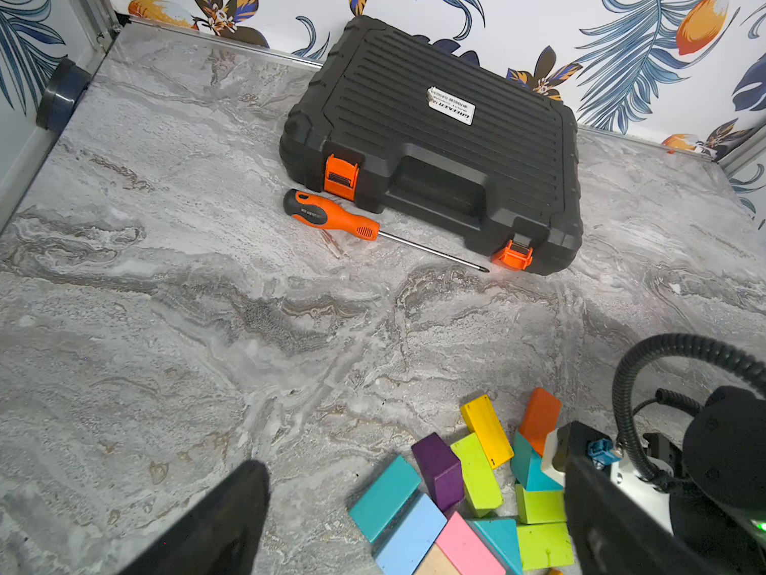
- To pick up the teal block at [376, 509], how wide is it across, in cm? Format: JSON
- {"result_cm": 3.1}
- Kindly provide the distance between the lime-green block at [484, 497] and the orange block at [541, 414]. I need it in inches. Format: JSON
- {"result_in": 3.9}
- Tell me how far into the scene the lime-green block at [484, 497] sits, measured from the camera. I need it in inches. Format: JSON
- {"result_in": 12.3}
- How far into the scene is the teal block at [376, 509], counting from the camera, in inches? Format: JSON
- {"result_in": 11.2}
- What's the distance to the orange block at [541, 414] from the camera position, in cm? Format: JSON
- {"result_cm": 35.8}
